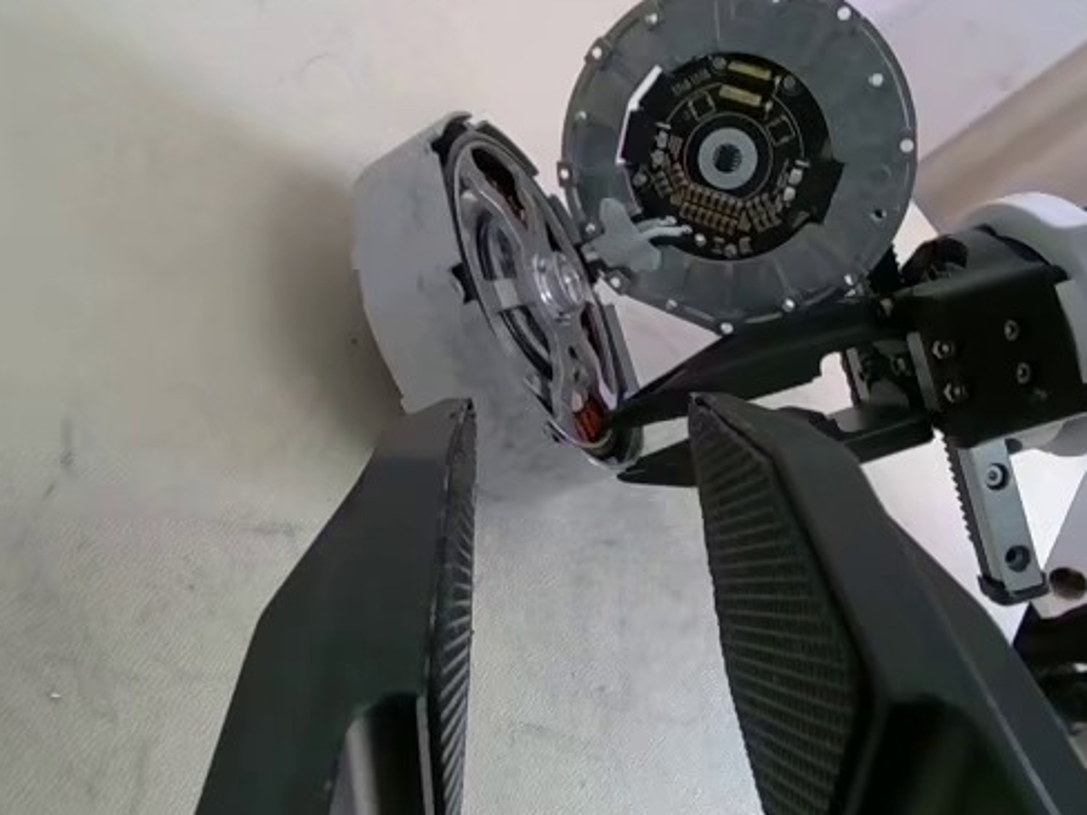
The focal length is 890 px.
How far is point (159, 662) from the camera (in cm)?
15.0
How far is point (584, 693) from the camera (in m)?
0.206
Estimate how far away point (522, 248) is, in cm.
20.1
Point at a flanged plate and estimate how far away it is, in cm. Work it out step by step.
Location: (742, 150)
Edges: (568, 110), (909, 195)
Size in the image = √((909 − 568)² + (195 − 110)²) = 351 px
Real size ≈ 8.1 cm
Depth = focal length × real size / size in the image = 890 × 8.1 / 351 = 20.5 cm
